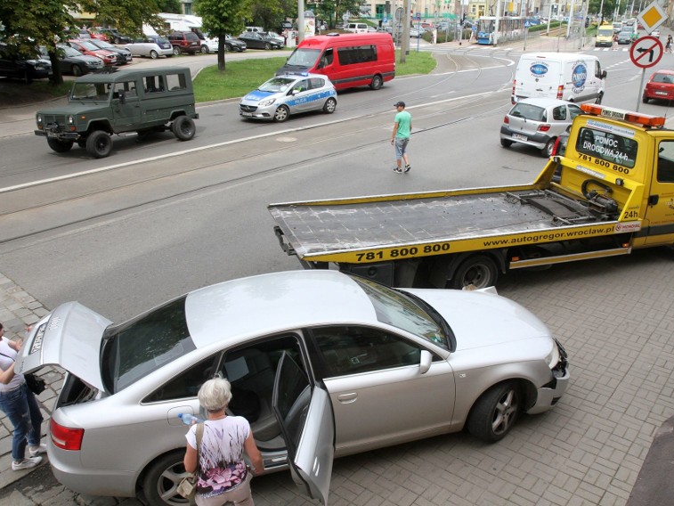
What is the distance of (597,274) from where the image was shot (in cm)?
867

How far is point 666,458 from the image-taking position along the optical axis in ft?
15.9

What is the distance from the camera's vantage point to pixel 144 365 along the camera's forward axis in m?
4.10

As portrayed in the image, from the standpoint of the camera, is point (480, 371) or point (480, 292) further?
point (480, 292)

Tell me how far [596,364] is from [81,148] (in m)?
14.8

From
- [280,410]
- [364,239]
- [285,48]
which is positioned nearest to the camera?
[280,410]

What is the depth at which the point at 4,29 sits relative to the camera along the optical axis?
69.0ft

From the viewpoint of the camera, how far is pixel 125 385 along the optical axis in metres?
3.97

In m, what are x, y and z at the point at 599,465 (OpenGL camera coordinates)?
(2.15, -1.74, -4.81)

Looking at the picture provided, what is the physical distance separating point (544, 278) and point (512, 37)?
2878 inches

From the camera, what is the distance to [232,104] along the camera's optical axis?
953 inches

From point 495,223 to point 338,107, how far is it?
55.2 feet

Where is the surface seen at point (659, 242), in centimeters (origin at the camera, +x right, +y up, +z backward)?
(476, 15, -867)

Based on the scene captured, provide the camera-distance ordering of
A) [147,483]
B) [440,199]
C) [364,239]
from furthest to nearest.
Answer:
1. [440,199]
2. [364,239]
3. [147,483]

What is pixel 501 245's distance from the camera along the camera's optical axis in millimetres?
7345

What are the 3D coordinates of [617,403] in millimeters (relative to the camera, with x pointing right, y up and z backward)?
(2694, -1441, -5635)

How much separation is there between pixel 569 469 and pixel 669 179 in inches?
207

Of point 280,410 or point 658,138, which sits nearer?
point 280,410

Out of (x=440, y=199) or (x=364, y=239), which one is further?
(x=440, y=199)

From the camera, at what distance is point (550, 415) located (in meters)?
5.42

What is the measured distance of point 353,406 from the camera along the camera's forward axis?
4.36m

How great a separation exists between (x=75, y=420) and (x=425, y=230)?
16.6 feet

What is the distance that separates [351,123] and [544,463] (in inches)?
655
